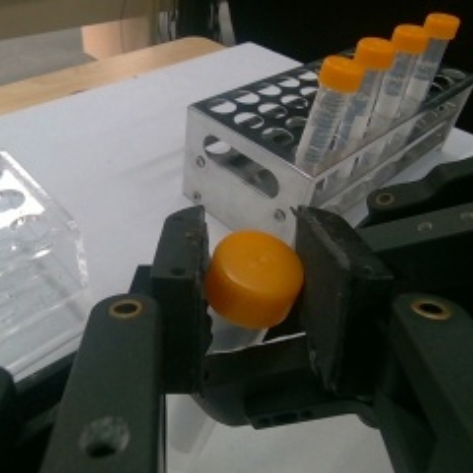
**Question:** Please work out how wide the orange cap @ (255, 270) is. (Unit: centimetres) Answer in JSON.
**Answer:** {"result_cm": 2.0}

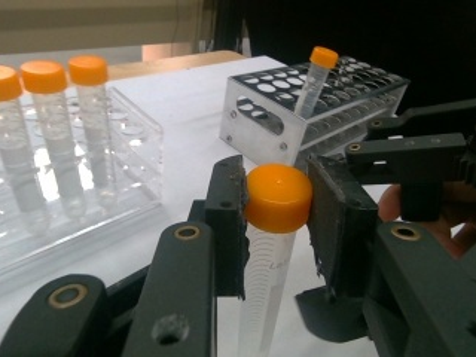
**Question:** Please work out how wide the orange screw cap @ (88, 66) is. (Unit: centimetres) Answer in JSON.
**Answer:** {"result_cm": 2.0}

